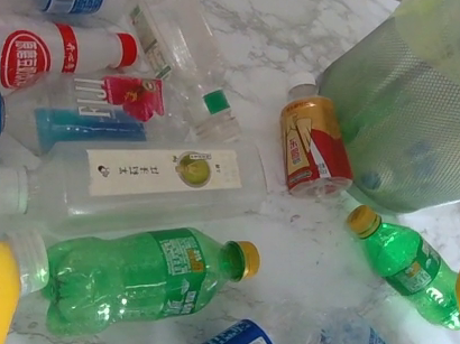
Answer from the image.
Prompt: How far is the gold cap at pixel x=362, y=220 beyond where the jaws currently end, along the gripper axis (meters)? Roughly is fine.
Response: 0.28 m or so.

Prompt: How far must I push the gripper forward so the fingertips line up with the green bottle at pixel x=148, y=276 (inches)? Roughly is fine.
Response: 5 in.

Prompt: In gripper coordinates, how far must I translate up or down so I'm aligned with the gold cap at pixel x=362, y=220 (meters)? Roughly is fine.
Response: Go 0.23 m down.

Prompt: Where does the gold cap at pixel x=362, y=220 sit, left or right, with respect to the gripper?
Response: Right, that's it.

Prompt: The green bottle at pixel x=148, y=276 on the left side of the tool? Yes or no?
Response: yes

